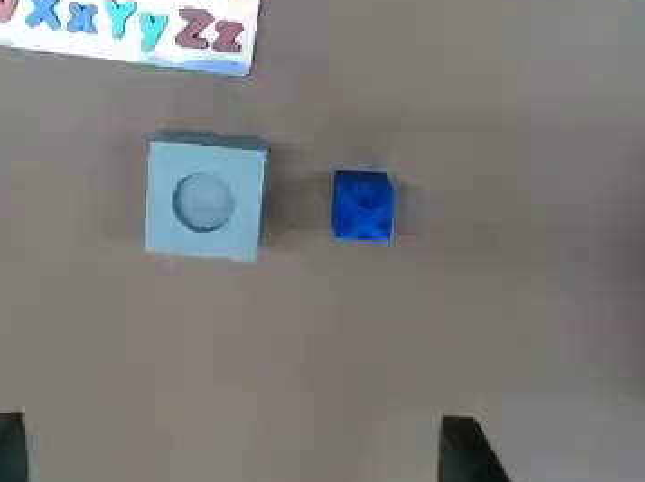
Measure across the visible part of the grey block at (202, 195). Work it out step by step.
Real span ≈ 9.1 cm
Edge pixels: (146, 192), (261, 200)
Span in pixels = sqrt((261 - 146)^2 + (200 - 192)^2) = 115 px
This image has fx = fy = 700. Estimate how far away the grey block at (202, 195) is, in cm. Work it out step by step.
Depth = focal length * real span / span in pixels = 700 * 9.1 / 115 = 55.4 cm
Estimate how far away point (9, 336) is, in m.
0.663
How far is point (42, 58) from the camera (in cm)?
60.6
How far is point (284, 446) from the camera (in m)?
0.683
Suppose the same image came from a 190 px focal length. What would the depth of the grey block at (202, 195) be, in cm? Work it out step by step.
Depth = focal length * real span / span in pixels = 190 * 9.1 / 115 = 15.0 cm
